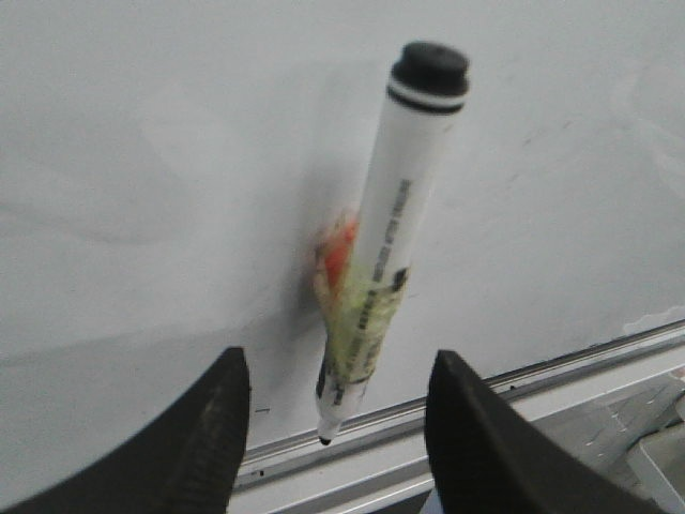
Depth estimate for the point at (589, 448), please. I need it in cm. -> 43.4 centimeters or so.
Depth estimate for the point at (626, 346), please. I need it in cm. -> 28.9 centimeters or so.
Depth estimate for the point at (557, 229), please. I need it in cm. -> 18.8 centimeters or so.
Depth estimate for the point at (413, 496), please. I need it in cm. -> 32.7 centimeters or so.
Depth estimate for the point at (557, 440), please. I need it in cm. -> 37.2 centimeters or so.
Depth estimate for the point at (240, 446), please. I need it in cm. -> 10.1 centimeters or so.
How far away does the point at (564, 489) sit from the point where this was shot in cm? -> Maybe 6.8 centimeters.
